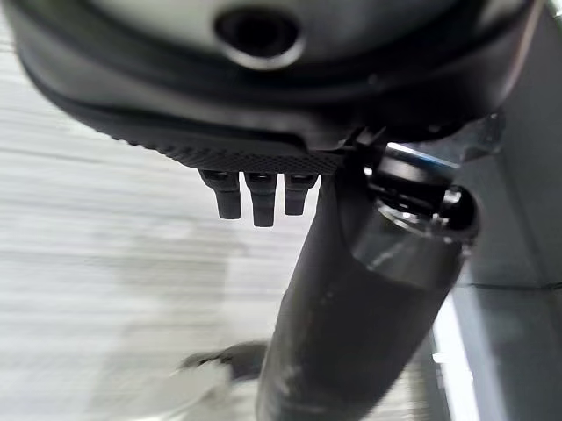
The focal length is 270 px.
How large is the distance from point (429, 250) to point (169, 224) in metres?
0.62

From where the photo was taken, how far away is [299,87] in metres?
0.06

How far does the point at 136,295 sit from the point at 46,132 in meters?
0.43

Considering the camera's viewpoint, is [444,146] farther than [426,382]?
No

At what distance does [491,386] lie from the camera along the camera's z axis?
0.50 metres

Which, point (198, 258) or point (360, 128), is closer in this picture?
point (360, 128)

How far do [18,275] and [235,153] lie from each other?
679mm

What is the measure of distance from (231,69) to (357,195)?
0.05 metres

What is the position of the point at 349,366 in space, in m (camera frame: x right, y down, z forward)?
(0.022, 0.059, 0.107)

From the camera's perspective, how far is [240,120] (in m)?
0.06

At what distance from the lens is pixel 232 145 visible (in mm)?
73

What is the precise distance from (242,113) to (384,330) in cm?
8.6

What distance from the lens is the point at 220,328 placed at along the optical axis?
1.857ft

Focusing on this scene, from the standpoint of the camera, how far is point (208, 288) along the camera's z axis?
1.925ft

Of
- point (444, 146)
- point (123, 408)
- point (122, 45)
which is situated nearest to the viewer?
point (122, 45)

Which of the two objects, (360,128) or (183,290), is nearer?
(360,128)

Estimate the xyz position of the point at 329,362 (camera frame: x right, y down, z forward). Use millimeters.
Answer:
(14, 58, 108)

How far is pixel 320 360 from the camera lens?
0.11 m

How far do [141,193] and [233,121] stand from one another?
25.46 inches

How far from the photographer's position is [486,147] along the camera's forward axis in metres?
0.07

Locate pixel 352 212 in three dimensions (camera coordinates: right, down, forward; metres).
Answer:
(0.019, -0.003, 0.086)

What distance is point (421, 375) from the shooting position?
63.9 centimetres

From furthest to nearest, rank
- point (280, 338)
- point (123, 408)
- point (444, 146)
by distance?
point (123, 408), point (280, 338), point (444, 146)
